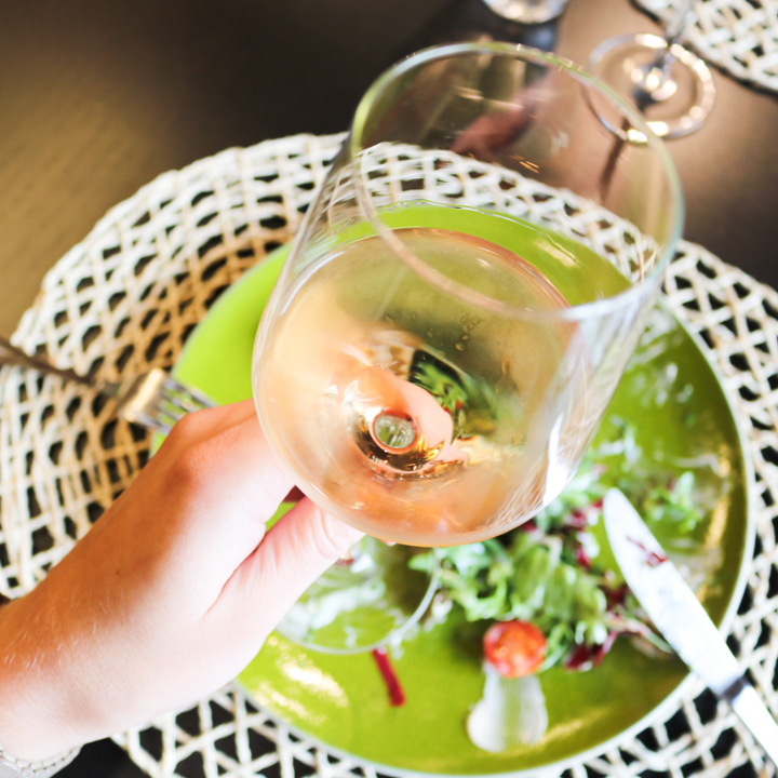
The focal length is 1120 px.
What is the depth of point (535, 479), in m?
0.32
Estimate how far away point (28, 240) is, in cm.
48.5
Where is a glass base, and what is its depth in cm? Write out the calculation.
Pixel: (361, 601)
Opposite edges: (284, 636), (436, 569)
Size in the image = √((436 − 284)² + (636 − 569)²) = 166 px
Real size ≈ 6.3 cm
Depth = focal length × real size / size in the image = 1120 × 6.3 / 166 = 42.5 cm
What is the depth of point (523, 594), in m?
0.41
